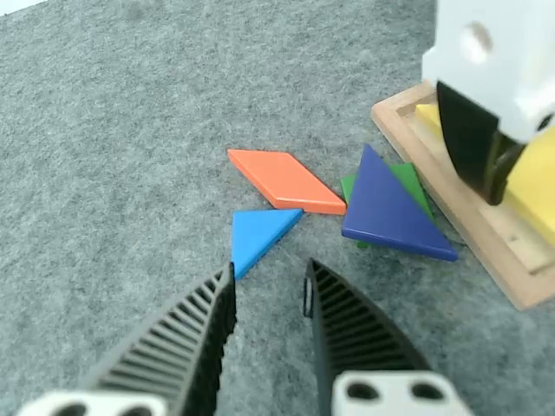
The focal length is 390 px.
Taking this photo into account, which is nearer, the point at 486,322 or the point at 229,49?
the point at 486,322

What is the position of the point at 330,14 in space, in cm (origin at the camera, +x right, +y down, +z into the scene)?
(3.7, -11.4, 23.9)

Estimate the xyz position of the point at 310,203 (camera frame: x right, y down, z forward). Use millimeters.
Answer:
(19, 0, 181)

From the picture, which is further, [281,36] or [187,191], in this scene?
[281,36]

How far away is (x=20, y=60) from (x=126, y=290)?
0.604ft

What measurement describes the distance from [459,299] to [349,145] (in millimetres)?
87

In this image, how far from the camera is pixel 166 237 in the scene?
0.186 metres

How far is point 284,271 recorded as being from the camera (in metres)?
0.173

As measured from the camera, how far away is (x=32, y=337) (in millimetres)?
169

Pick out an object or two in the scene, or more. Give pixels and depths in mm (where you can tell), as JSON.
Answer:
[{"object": "orange parallelogram", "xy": [285, 179], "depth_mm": 189}, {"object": "dark blue triangle", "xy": [390, 212]}, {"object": "tray", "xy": [451, 209], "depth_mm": 174}, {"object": "small light blue triangle", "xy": [261, 237], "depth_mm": 178}]

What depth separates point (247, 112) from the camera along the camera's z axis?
0.713 ft

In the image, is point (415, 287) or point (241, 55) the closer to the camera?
point (415, 287)

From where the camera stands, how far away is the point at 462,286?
6.32 inches

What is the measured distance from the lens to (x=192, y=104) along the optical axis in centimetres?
22.5

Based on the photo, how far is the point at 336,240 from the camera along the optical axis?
0.176 meters

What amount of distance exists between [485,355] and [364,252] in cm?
5.8

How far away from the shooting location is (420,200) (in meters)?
0.172
